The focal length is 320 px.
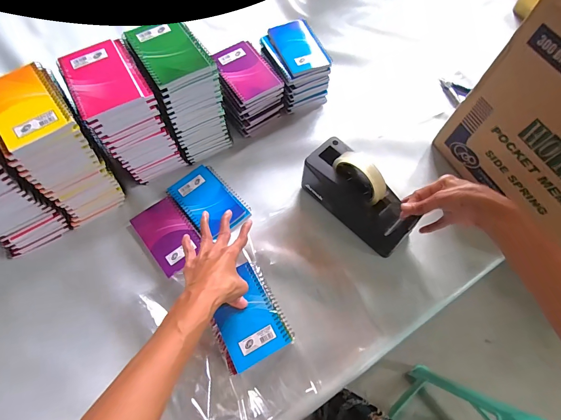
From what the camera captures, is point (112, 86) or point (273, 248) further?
point (273, 248)

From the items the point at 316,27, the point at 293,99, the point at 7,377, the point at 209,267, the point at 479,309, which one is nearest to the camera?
the point at 209,267

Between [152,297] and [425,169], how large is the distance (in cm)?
55.0

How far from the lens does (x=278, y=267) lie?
52.8 centimetres

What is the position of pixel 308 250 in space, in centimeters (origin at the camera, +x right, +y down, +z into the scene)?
(4.9, 7.0, 54.3)

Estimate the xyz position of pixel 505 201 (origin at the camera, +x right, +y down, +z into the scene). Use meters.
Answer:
(0.267, -0.010, 0.376)

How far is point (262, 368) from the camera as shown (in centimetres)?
47.2

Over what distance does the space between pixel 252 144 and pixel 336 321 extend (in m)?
0.375

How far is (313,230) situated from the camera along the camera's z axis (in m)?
0.562

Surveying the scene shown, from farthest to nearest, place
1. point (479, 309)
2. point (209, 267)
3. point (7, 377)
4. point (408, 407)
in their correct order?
point (479, 309)
point (408, 407)
point (7, 377)
point (209, 267)

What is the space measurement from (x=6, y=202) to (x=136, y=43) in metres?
0.300

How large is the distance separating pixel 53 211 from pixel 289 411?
0.488 m

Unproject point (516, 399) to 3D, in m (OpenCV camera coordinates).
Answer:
(0.924, 0.741, 1.239)

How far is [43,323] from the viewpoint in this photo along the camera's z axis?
1.648 feet

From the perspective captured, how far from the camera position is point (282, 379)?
47.2cm

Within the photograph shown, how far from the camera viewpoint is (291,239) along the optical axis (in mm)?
556

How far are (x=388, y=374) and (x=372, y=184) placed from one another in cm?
104.0

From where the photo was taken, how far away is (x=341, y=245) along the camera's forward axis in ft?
1.799

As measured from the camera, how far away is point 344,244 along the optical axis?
1.803 ft

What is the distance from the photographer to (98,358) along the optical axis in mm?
499

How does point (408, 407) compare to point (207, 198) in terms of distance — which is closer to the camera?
point (207, 198)

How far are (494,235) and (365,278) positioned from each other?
0.204 m

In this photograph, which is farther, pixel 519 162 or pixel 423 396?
pixel 423 396
